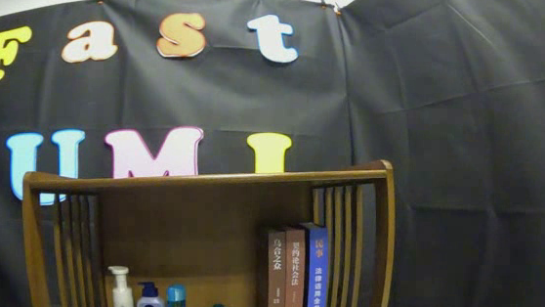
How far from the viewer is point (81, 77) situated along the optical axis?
1.04m

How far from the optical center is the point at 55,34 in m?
1.05

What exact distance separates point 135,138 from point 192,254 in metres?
0.55

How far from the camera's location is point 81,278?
1.680ft

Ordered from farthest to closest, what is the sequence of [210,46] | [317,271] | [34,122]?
[210,46] > [34,122] > [317,271]

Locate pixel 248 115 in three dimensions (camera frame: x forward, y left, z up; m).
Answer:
(1.162, 0.083, 0.158)

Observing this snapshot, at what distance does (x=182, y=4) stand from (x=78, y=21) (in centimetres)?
46.5

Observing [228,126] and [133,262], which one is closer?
[133,262]

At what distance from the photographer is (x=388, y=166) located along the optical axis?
0.49 metres

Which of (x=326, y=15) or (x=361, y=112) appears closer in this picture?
(x=361, y=112)

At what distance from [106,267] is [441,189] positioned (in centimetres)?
101.5

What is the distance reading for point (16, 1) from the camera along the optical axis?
1043 millimetres

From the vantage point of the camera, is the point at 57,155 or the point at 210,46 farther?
the point at 210,46

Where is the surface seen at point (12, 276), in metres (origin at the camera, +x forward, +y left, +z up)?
(0.767, 0.894, -0.484)

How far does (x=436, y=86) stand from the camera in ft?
3.29

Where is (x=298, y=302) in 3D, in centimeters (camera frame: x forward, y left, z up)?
(59.0, -6.9, -34.1)

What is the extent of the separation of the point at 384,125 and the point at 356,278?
0.79 m

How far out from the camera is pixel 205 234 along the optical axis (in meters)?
0.73

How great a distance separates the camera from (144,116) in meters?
1.06

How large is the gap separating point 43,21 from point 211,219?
4.120ft

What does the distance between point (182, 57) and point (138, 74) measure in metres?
0.19

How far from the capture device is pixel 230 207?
2.478ft

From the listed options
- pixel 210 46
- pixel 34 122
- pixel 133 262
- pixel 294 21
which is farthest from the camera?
pixel 294 21
